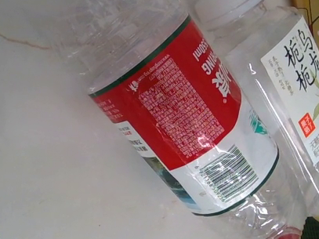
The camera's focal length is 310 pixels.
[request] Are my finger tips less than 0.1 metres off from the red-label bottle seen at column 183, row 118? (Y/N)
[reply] Y
